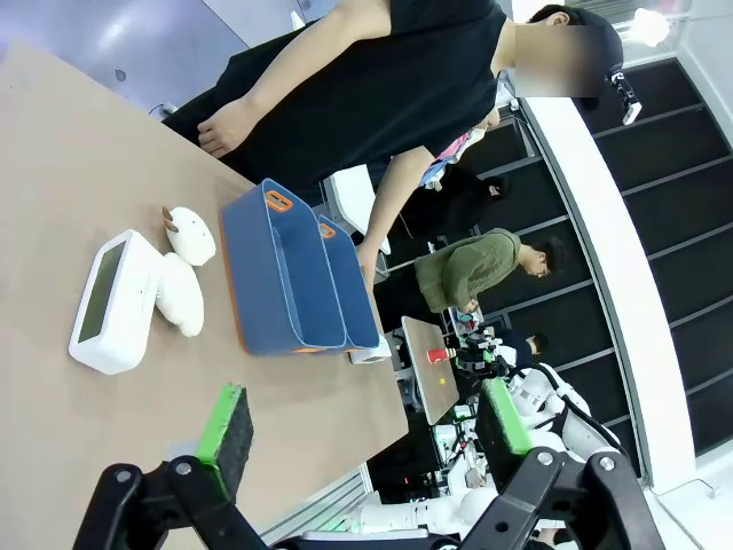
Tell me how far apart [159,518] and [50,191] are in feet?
1.400

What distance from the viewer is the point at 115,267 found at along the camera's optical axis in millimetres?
371

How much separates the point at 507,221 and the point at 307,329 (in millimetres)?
4384

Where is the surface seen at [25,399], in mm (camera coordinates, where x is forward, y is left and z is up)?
(273, 292, -102)

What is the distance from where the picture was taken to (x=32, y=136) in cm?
34.3

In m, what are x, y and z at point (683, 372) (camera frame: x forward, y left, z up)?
(3.350, -3.432, -0.936)

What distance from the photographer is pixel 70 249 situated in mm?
374

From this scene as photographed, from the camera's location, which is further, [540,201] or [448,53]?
[540,201]

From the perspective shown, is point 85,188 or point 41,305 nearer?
point 41,305

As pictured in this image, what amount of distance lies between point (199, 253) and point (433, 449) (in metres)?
1.832

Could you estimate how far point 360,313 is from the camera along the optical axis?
893mm

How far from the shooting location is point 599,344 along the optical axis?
3959 mm

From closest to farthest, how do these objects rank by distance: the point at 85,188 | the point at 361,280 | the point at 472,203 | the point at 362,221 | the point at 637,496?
the point at 637,496
the point at 85,188
the point at 361,280
the point at 362,221
the point at 472,203

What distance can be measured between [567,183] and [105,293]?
15.489 feet

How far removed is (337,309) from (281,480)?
0.311 meters

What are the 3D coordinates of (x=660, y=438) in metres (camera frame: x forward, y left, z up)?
(3.334, -3.189, -1.622)

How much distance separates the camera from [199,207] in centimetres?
62.1

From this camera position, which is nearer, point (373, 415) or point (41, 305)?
point (41, 305)

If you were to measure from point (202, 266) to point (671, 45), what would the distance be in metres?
5.882

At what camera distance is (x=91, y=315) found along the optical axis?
34.5 centimetres

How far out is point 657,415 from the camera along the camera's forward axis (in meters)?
3.387

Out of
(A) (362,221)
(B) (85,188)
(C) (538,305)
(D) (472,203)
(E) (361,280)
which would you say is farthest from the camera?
(C) (538,305)

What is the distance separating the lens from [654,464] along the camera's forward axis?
3308 mm
